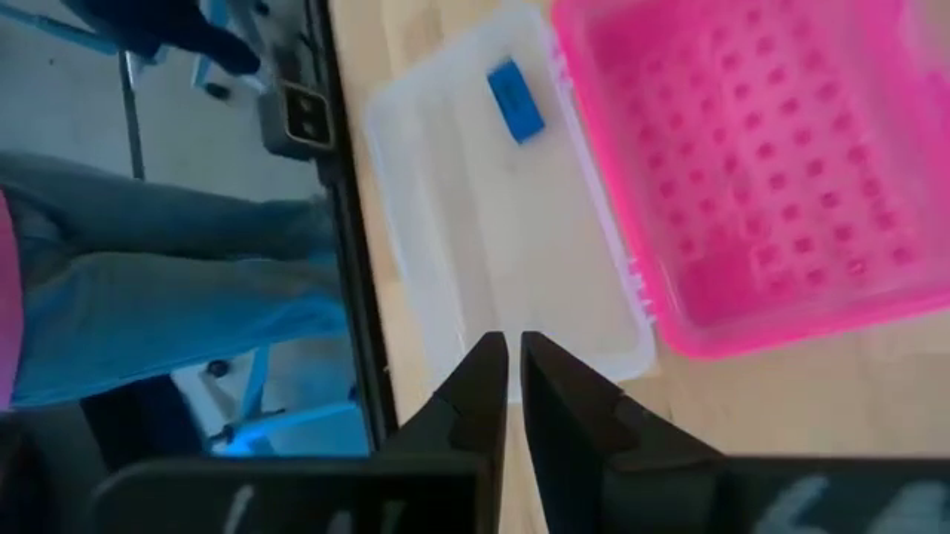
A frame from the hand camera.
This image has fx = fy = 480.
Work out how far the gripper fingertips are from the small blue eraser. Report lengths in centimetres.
23.6 cm.
